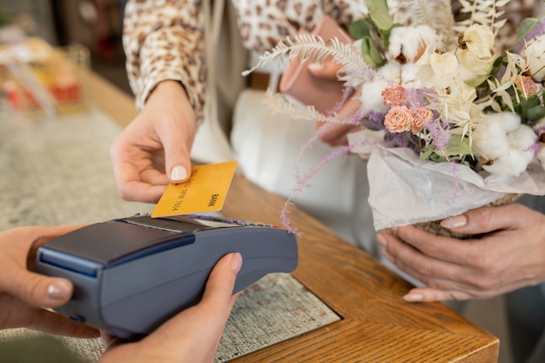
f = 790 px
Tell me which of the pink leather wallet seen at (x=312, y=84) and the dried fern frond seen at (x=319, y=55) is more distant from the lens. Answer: pink leather wallet
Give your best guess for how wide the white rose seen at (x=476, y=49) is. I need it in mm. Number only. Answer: 49
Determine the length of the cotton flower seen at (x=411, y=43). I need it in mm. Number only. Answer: 55
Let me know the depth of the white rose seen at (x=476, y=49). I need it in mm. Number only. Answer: 794
